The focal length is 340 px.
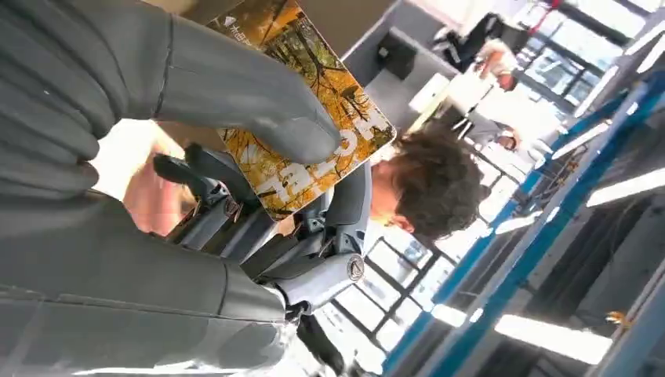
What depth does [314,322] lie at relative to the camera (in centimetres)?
195.3

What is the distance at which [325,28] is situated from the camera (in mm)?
346

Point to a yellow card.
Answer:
(343, 100)

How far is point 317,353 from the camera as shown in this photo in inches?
71.71

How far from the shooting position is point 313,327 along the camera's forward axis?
1.924m

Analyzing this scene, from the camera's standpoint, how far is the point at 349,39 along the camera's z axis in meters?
0.329

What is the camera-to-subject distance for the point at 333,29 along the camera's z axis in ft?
1.127
